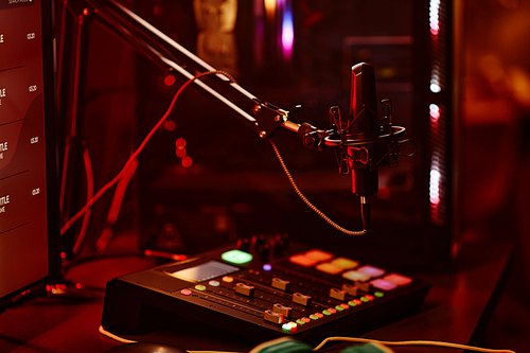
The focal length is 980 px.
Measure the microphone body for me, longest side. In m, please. Roughly 0.16 m at its longest.
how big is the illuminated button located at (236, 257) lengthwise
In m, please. Probably 0.05 m.
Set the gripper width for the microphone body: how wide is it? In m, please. Maybe 0.04 m.
